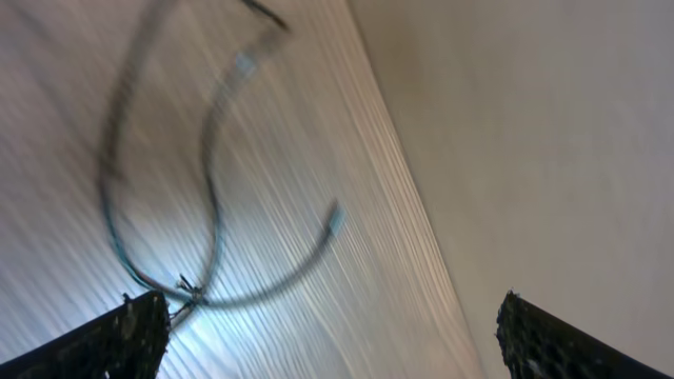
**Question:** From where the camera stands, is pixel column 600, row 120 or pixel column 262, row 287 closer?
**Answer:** pixel column 600, row 120

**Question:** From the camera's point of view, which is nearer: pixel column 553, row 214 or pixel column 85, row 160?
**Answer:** pixel column 85, row 160

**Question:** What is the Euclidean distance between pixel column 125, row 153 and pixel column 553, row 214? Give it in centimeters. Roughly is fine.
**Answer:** approximately 34 cm

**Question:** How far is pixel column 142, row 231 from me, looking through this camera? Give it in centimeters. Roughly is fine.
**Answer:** approximately 25 cm

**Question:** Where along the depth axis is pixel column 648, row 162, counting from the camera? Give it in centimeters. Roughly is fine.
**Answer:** approximately 22 cm

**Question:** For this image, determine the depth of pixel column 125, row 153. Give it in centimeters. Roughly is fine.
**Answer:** approximately 25 cm

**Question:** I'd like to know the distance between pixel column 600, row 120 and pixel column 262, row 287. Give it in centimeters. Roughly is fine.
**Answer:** approximately 29 cm

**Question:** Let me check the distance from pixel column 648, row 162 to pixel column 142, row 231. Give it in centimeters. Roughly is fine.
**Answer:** approximately 35 cm

